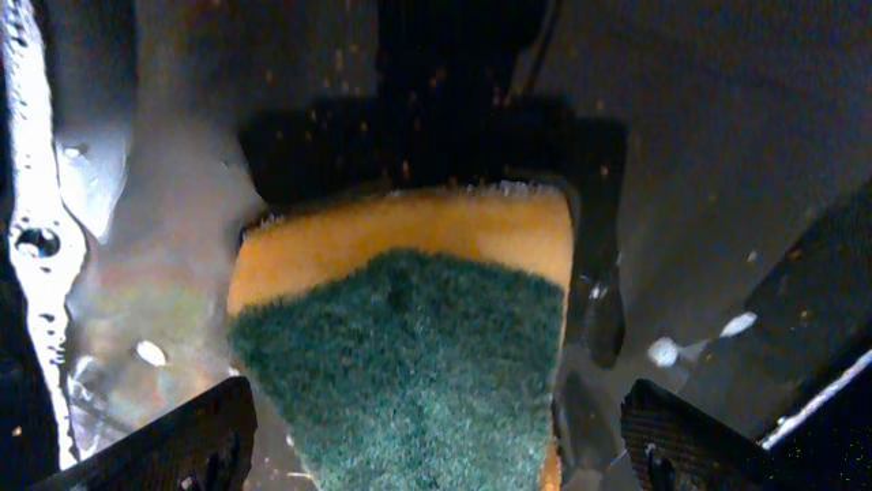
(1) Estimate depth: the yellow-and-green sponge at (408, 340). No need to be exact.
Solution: I'd say 8cm.
